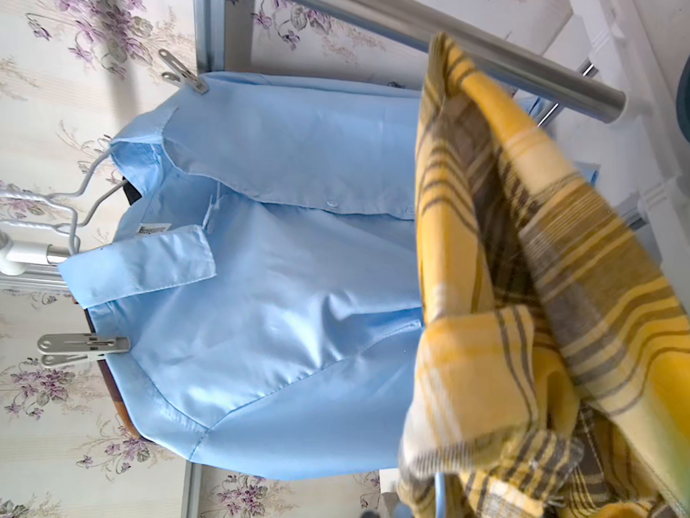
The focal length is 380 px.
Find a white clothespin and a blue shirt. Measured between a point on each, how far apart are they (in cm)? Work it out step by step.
White clothespin: pixel (66, 348), depth ≈ 28.9 cm
Blue shirt: pixel (252, 279), depth ≈ 34.5 cm
Gap in the image plane ≈ 13.3 cm
Depth gap = 34.5 − 28.9 = 5.6 cm
Straight-line distance = √(gap in the image plane² + depth gap²) = √(13.3² + 5.6²) = 14.4 cm
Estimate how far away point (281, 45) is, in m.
0.488
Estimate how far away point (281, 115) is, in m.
0.445
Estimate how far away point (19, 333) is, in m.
0.768
